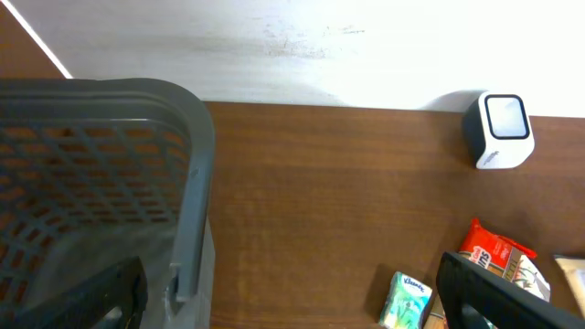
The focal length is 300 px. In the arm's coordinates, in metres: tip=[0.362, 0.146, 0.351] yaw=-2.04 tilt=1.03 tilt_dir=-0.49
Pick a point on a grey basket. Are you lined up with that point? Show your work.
Grey basket: pixel (108, 141)
Where the gripper would land if lowered straight down: below the picture
Error right in the picture: about -0.171 m
Error up in the picture: about 0.147 m
Picture right, in the arm's axes = (cos(yaw), sin(yaw)) = (cos(-2.04), sin(-2.04)) = (-0.452, -0.892)
Picture up, in the arm's axes = (-sin(yaw), cos(yaw)) = (0.892, -0.452)
Move = error right * picture right + error up * picture up = -0.171 * (-0.452, -0.892) + 0.147 * (0.892, -0.452) = (0.208, 0.086) m
Target = tip + move = (0.362, 0.146) + (0.208, 0.086) = (0.570, 0.232) m
Distance to move = sqrt(0.208^2 + 0.086^2) = 0.225 m
Lined up (within 0.02 m)? 0.225 >= 0.02, so no
